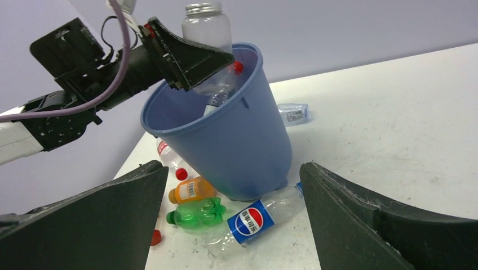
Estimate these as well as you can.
<question>Looking from the camera, should the label 'the Pepsi bottle located at (281, 203) is on the left of the green bottle located at (196, 215)' be rejected?
a. no
b. yes</question>
<answer>b.</answer>
<question>Is the list [the Pepsi bottle located at (281, 203), the green bottle located at (196, 215)] already sorted by image x from smallest to largest, with x growing rightward?
a. yes
b. no</question>
<answer>b.</answer>
